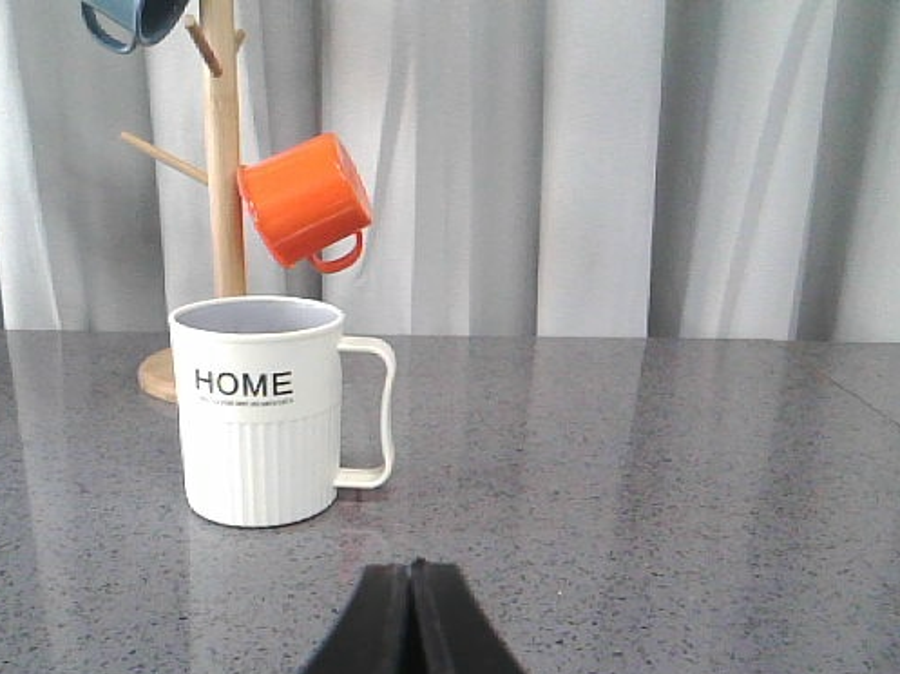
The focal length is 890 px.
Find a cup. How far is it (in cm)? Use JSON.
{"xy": [256, 357], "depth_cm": 39.3}
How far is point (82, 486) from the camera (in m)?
0.470
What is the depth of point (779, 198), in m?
0.722
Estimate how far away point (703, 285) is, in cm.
75.9
